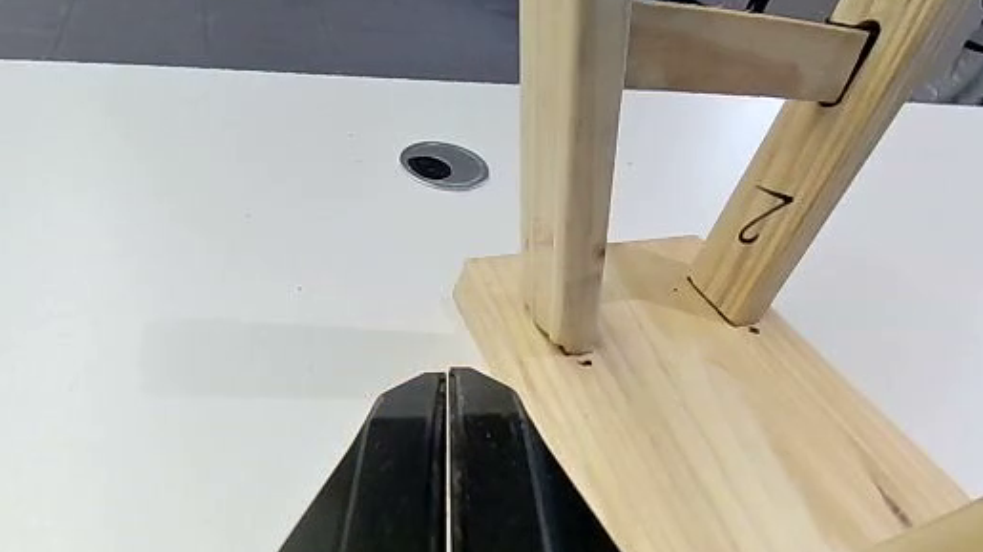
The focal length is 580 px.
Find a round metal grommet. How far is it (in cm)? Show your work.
Position in the image: (447, 167)
Opposite edges: (403, 166), (487, 166)
Size in pixels = 487 - 403 = 84 px
Real size ≈ 5.6 cm
Distance from the camera = focal length * real size / size in pixels = 580 * 5.6 / 84 = 38.7 cm
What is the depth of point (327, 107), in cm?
40.5
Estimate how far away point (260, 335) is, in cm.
25.6
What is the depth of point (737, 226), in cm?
28.2
